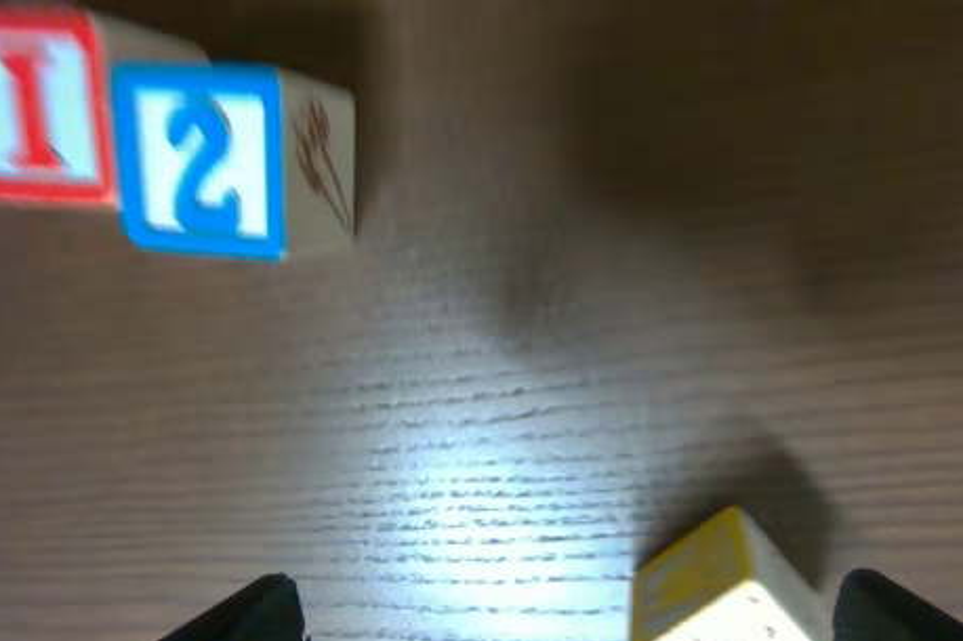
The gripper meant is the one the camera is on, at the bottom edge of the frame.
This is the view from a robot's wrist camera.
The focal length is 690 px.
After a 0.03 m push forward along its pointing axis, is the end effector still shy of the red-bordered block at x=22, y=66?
yes
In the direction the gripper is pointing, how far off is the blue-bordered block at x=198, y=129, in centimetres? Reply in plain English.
Projected onto the approach axis, the distance from the fingertips to the blue-bordered block at x=198, y=129 comes to 4.4 cm.
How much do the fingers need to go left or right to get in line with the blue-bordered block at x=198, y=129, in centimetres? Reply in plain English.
The TCP must translate sideways to align with the blue-bordered block at x=198, y=129, by 5.8 cm to the left.
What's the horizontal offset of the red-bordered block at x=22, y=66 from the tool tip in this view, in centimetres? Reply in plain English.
For the fingers to line up with the red-bordered block at x=22, y=66, the hand should shift 8.8 cm to the left.
